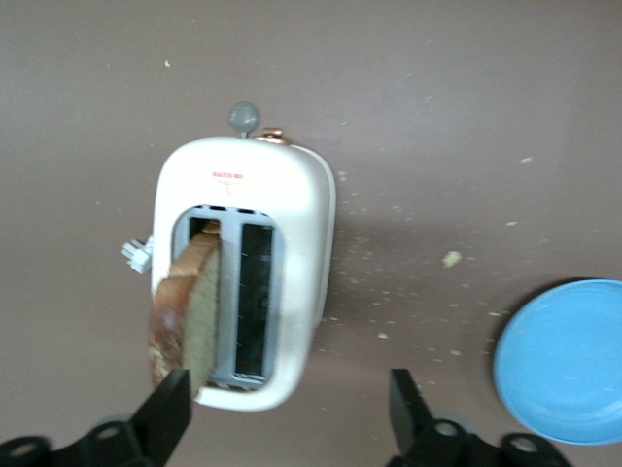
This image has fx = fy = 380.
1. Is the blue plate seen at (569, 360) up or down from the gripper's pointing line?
Down.
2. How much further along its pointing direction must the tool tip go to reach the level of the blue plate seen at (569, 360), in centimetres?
Approximately 26.2 cm.
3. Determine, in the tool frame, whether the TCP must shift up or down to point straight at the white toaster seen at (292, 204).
Up.
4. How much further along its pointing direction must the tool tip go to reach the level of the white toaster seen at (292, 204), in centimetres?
Approximately 11.8 cm.
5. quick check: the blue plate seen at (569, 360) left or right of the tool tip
Right.
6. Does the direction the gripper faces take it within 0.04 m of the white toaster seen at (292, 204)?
No.
